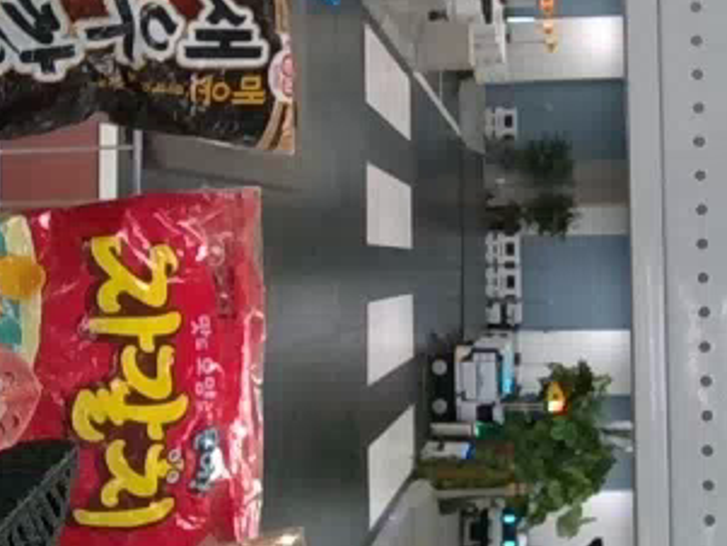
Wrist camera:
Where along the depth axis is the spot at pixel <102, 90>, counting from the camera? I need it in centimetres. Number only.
43
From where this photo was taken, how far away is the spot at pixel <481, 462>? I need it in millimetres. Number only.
7660
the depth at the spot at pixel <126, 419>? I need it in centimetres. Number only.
42
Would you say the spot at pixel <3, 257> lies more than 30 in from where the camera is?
no
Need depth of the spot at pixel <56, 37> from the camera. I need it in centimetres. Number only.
41
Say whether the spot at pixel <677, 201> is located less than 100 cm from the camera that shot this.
yes
